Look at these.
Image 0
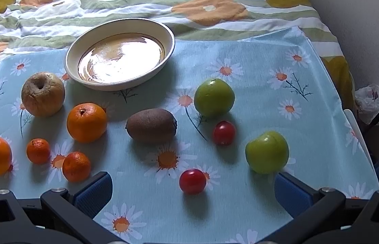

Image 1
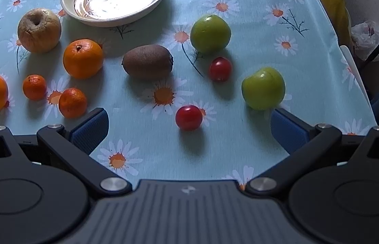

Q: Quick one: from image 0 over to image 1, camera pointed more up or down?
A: down
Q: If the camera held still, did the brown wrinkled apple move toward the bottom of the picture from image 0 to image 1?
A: no
